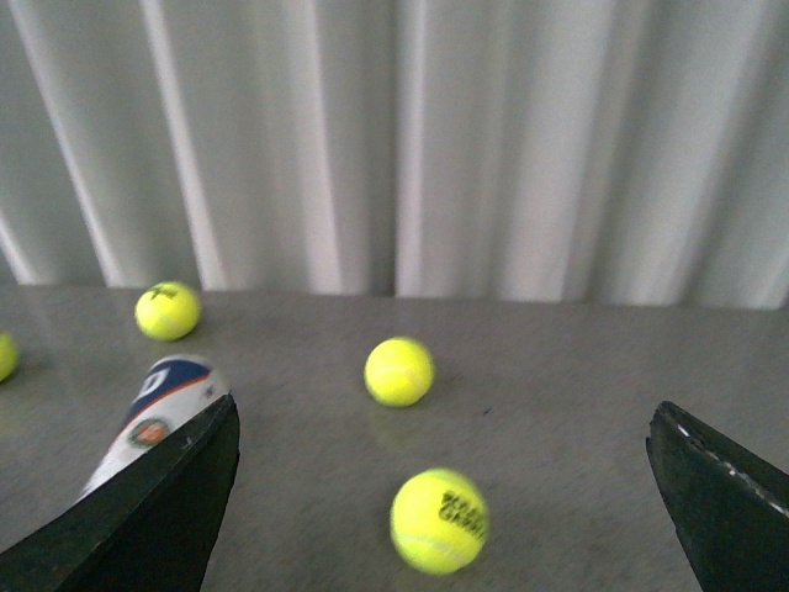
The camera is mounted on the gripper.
Compared with the jaws, the ball at column 439, row 511 is off to the right.
In camera coordinates, the ball at column 439, row 511 has a depth of 32.5 cm.
